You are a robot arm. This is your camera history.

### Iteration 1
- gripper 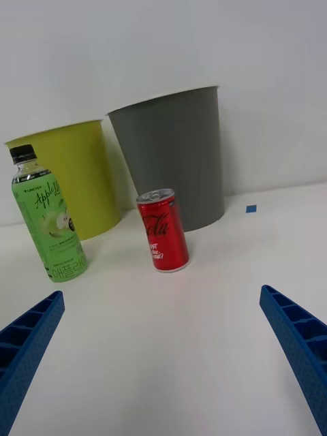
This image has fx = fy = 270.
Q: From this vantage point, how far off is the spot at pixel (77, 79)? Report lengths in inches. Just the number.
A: 23.6
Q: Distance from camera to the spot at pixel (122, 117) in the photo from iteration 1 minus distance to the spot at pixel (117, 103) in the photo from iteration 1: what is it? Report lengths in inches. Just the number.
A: -7.0

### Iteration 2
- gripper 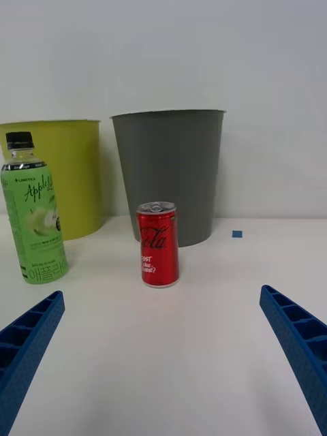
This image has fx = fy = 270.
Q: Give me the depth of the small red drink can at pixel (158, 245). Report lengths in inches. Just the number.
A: 13.1
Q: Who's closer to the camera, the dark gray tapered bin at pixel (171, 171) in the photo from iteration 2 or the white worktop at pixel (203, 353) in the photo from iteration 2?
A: white worktop

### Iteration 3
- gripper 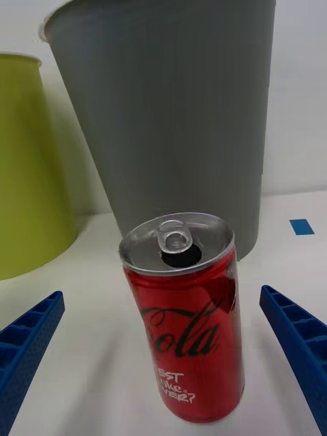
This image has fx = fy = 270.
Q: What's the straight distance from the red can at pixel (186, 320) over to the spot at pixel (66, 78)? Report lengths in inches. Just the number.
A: 8.2
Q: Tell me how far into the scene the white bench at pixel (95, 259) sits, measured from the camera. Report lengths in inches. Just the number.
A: 12.8
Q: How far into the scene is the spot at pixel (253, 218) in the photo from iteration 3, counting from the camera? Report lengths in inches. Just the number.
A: 10.7

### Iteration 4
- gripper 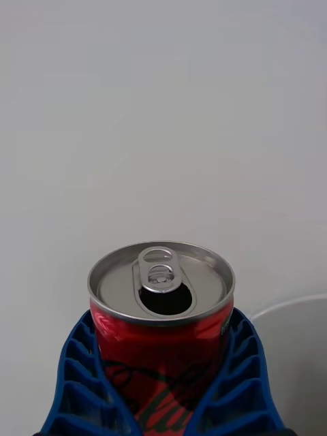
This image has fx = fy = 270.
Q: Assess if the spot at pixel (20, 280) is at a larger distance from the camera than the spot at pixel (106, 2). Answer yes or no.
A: Yes.
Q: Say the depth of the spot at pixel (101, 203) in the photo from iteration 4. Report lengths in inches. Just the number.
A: 13.9
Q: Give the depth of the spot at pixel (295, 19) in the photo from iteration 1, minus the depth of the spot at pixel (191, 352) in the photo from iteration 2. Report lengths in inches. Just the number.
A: 8.7
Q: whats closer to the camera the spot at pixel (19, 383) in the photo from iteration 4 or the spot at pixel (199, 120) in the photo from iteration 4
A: spot at pixel (199, 120) in the photo from iteration 4
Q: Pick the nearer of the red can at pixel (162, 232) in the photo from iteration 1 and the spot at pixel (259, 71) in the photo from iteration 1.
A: red can at pixel (162, 232) in the photo from iteration 1
